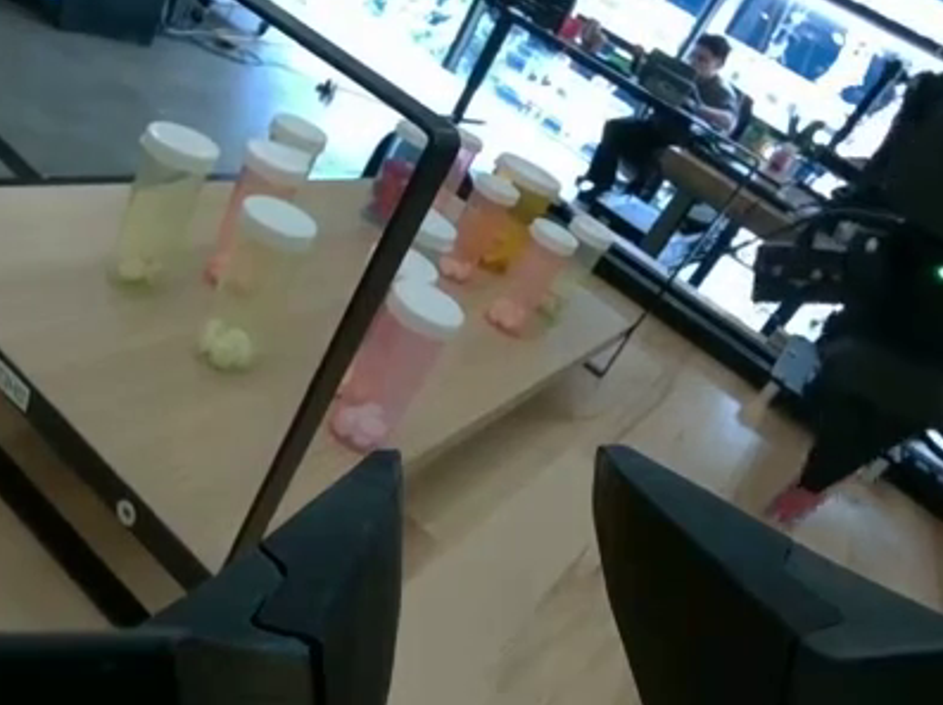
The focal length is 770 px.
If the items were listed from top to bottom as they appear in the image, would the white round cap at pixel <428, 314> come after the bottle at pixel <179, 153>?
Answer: Yes.
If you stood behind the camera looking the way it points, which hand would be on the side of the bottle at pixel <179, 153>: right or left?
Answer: Left.
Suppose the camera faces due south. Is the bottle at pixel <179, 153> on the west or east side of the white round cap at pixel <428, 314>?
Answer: East.
